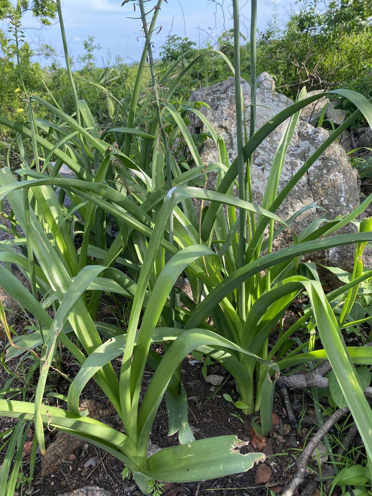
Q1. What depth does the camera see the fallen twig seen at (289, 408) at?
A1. 85.5 centimetres

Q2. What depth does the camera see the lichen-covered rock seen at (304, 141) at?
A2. 122.0 centimetres

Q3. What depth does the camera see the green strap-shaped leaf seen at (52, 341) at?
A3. 60.6 centimetres

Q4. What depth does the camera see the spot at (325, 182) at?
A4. 114.5 centimetres

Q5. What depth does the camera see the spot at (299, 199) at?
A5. 113.9 centimetres

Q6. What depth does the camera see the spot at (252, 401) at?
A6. 84.1 centimetres

